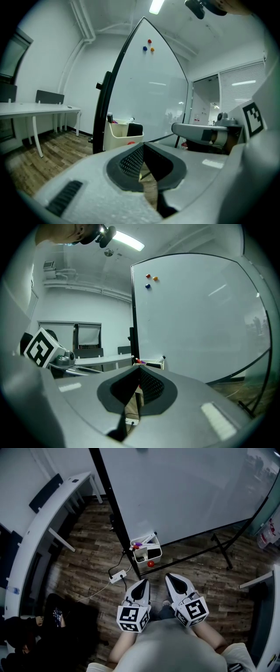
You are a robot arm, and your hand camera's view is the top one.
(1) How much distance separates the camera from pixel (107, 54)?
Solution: 139.6 centimeters
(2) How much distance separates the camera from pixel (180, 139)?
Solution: 177.4 centimeters
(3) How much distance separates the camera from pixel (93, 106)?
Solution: 147.8 centimeters
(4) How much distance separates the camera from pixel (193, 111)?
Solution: 192.4 centimeters
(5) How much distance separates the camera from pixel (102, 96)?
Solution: 20.1 centimeters
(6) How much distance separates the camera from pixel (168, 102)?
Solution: 53.5 centimeters
